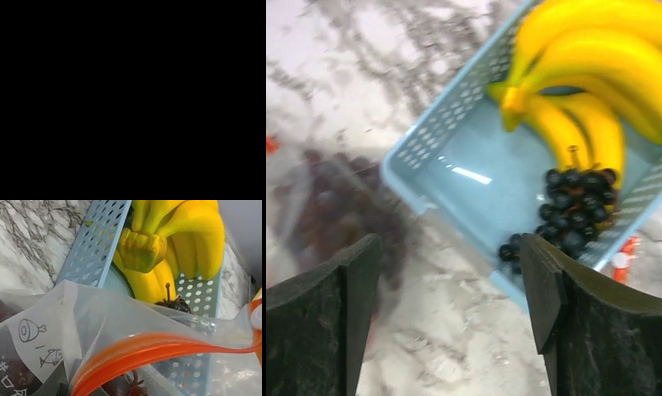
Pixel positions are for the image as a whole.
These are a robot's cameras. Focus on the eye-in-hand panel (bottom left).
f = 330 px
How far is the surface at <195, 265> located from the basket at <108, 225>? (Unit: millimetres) ~176 mm.
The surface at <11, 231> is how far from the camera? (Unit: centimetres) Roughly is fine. ~31 cm.
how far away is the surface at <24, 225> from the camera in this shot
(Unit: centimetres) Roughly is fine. ~33 cm.
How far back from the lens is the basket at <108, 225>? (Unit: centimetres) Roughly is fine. ~34 cm.
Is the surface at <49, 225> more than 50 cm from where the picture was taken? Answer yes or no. No.
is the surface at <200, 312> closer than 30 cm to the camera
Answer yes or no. No.
